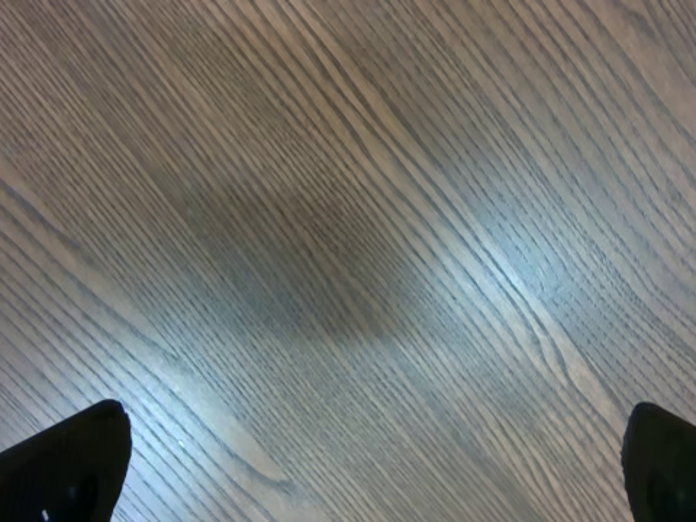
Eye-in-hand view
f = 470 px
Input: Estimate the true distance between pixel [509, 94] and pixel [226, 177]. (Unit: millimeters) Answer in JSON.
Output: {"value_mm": 142}
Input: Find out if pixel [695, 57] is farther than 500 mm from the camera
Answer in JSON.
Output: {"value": false}
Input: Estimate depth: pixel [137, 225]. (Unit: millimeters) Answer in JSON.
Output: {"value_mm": 236}
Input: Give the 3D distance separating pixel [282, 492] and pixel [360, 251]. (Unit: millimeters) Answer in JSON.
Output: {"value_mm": 135}
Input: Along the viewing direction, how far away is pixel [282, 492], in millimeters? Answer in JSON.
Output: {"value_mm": 251}
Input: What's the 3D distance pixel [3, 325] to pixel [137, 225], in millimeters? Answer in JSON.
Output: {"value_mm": 87}
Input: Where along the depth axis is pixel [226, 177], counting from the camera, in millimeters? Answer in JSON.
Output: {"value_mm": 231}
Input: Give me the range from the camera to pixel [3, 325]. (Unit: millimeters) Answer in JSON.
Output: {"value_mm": 244}
